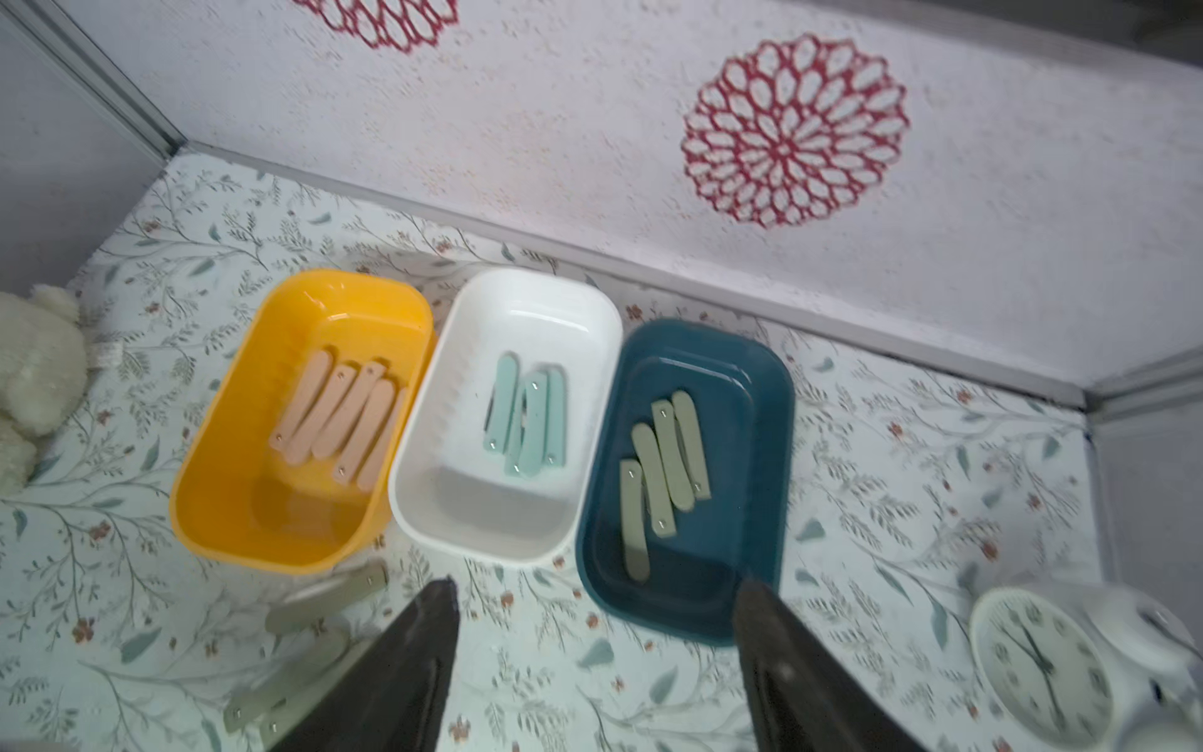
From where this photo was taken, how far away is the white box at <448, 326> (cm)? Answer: 39.5
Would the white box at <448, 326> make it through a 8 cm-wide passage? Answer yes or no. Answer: No.
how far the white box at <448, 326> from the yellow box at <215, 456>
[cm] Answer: 22.8
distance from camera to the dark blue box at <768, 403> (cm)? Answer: 41.9
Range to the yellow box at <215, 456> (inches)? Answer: 14.6
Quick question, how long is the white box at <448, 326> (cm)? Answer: 25.1
